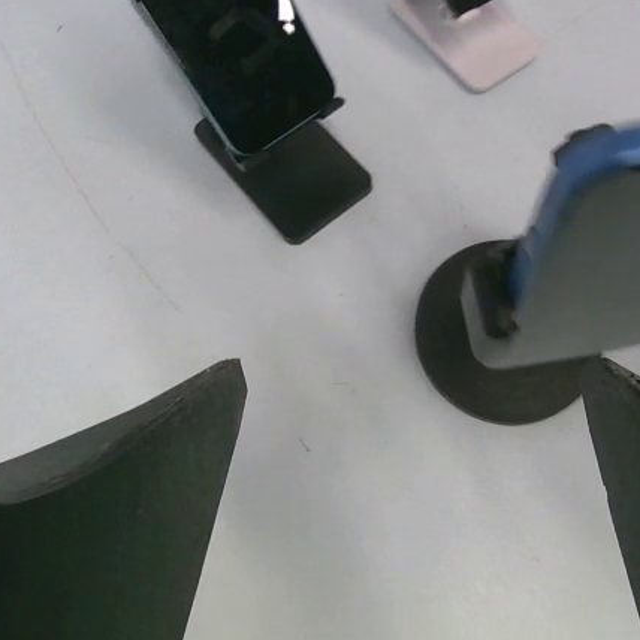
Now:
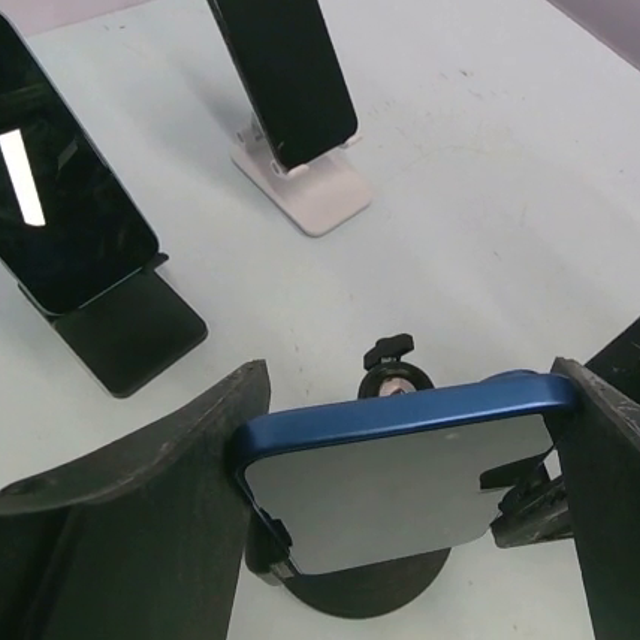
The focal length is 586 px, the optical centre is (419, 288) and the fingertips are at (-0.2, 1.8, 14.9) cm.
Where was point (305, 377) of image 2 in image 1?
[470, 233]
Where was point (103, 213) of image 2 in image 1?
[286, 50]
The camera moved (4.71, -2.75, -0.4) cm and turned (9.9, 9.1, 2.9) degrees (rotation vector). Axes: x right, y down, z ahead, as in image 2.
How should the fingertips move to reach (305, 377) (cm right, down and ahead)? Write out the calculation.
Match in image 1: (470, 233)
Lens distortion: small
Corrected for the turn = (470, 233) rotated by (-9.9, -9.1, -2.9) degrees = (376, 335)
Shift in x = 376 - 305 = 71 px
Pixels from centre = 376 - 419 = -43 px
Depth = (focal length * move right - pixels from centre * move ahead) / shift = (586 * 4.71 - (-43) * (-0.4)) / 71 = (2760.06 - 17.2) / 71 = 2742.86 / 71 = 38.6 cm
Right of the camera = (x - centre x) * depth / focal length = (305 - 419) * 38.6 / 586 = -7.5 cm
Down from the camera = (y - centre y) * depth / focal length = (377 - 288) * 38.6 / 586 = 5.9 cm
From the fingertips = (right, down, depth) - fingertips = (-7.5, 5.9, 38.6) - (-0.2, 1.8, 14.9) = (-7.3, 4.1, 23.7) cm
Is that point where the fingertips would close? no
